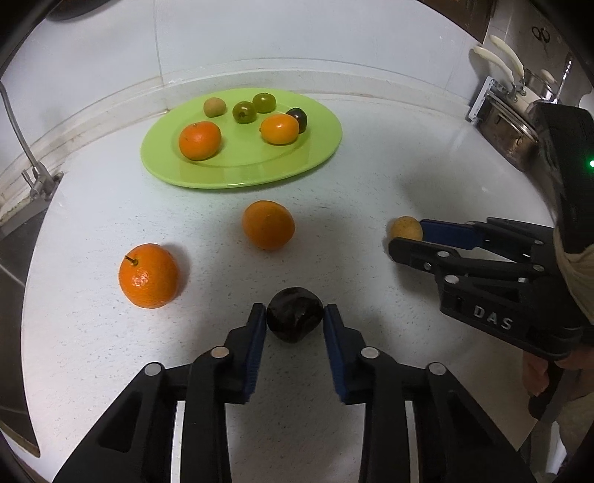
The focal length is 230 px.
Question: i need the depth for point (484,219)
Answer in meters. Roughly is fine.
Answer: Close to 0.20 m.

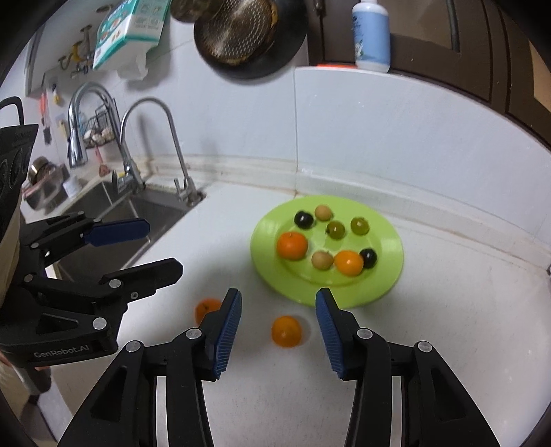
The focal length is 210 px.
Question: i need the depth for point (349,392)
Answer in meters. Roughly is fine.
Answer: Close to 0.16 m.

